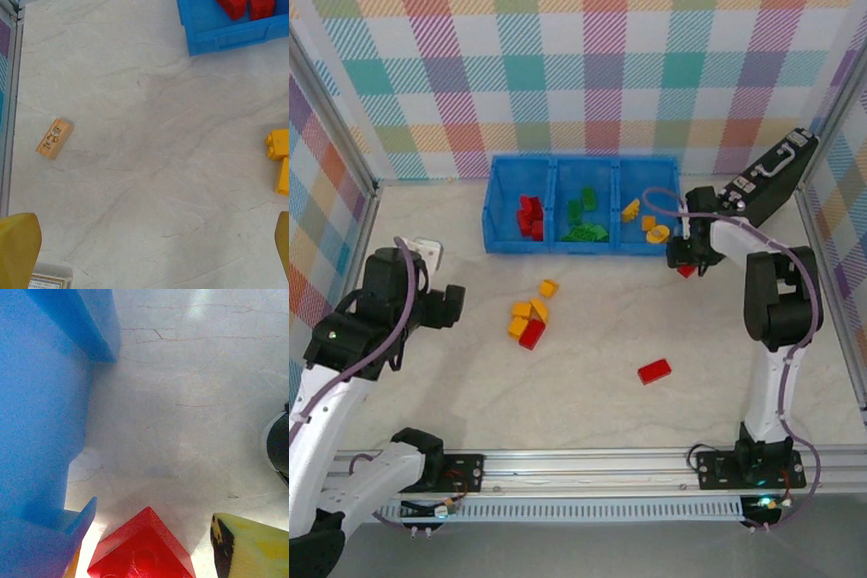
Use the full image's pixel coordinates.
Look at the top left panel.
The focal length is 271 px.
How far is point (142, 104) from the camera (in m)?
0.417
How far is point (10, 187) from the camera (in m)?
0.415
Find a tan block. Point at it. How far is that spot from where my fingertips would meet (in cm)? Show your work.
Where the fingertips would meet: pixel (157, 227), depth: about 9.3 cm
Tan block: pixel (54, 138), depth: about 41.3 cm
Forward = object depth - fingertip depth = 41.3 - 9.3 = 32.0 cm
Right of the fingertips: about -15.4 cm
Down from the fingertips: about -1.5 cm
Distance = sqrt(forward^2 + right^2 + down^2) = sqrt(32.0^2 + (-15.4)^2 + (-1.5)^2) = 35.5 cm
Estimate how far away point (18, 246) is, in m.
0.080
